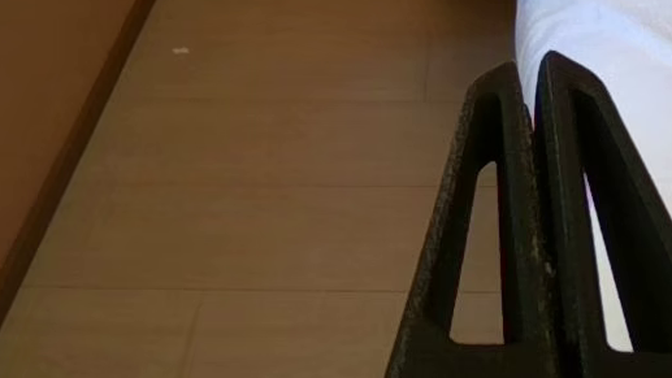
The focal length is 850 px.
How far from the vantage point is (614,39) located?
2.072 ft

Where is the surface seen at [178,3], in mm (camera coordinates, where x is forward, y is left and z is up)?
(1788, 320, 392)

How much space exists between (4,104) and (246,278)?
435 mm

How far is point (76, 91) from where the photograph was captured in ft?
4.932

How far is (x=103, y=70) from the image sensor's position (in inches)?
62.74

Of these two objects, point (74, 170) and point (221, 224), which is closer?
point (221, 224)

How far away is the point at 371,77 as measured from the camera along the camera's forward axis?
1557mm

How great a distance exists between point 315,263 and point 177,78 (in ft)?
1.753

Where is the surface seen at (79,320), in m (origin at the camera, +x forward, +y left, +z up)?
(1.270, 0.355, -0.183)

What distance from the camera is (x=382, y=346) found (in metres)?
1.179

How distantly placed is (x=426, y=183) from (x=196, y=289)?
391 millimetres

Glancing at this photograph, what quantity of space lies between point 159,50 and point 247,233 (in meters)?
0.530

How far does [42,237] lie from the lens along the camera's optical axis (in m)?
1.387

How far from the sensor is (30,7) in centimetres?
135.5

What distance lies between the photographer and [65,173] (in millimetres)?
1458

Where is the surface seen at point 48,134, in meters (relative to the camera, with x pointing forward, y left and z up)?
(1.414, 0.451, 0.092)

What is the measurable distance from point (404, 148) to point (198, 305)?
0.425 m

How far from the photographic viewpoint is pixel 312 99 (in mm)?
1537

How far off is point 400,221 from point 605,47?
0.715m
